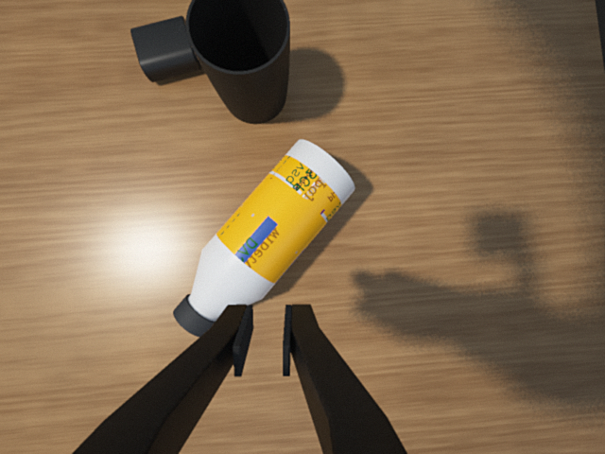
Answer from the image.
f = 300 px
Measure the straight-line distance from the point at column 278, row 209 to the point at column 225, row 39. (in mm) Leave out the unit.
133
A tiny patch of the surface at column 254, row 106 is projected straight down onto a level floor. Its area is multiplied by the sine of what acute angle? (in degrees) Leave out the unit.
3
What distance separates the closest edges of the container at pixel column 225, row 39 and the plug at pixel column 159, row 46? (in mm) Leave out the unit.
12
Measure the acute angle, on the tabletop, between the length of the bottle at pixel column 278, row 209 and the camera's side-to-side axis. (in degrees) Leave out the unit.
50
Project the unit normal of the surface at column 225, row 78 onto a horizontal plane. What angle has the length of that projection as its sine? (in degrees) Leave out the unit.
90
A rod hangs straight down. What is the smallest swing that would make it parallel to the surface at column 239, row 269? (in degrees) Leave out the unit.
83
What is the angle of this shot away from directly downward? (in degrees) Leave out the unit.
4
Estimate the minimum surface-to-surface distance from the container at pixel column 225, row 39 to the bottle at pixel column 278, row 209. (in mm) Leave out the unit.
33
